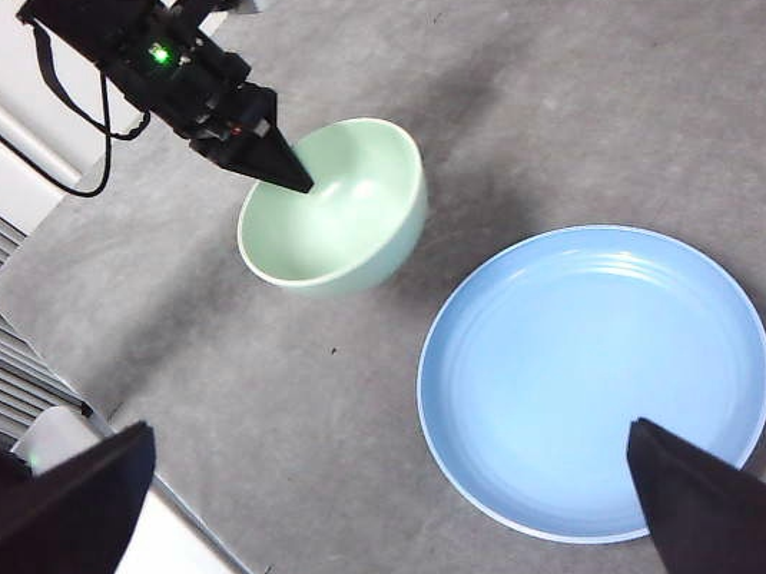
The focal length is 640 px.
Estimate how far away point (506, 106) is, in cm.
54.5
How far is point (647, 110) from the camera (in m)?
0.48
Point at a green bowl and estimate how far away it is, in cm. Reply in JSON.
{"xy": [337, 238], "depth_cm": 46.4}
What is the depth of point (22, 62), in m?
1.26
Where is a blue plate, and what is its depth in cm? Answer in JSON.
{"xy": [590, 329], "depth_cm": 40.6}
